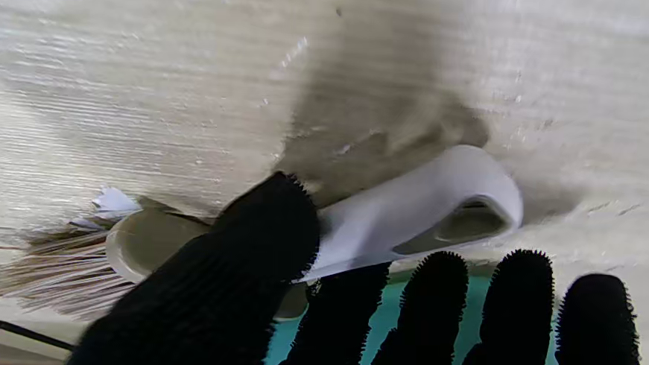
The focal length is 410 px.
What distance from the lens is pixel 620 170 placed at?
0.100 metres

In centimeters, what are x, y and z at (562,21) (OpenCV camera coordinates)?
(3.9, -2.6, 6.7)

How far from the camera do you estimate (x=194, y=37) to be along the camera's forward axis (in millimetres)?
76

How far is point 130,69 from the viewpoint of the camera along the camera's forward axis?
8.3 cm

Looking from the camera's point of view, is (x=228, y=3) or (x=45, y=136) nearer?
(x=228, y=3)

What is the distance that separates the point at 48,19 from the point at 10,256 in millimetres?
144

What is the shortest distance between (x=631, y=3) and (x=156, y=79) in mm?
84

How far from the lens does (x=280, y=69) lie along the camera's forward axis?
0.080 meters

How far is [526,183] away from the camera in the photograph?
10.8 centimetres

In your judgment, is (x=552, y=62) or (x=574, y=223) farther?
(x=574, y=223)

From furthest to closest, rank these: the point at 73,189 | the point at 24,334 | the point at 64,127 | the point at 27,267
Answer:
the point at 24,334
the point at 27,267
the point at 73,189
the point at 64,127

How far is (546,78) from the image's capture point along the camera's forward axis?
0.077 meters

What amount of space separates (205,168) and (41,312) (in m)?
0.227

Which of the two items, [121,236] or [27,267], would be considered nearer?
[121,236]

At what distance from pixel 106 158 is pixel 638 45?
118 millimetres

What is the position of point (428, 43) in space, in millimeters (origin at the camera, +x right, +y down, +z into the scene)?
(18, -24, 73)

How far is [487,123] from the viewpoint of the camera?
88mm

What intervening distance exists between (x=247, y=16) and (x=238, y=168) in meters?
0.047

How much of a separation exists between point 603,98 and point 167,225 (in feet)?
0.392

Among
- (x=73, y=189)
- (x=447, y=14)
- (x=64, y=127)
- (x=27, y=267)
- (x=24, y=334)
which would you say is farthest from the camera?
(x=24, y=334)

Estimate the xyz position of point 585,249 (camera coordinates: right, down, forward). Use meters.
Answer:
(0.098, 0.025, 0.143)

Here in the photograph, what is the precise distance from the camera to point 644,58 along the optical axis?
71 mm

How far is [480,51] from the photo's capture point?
73 mm
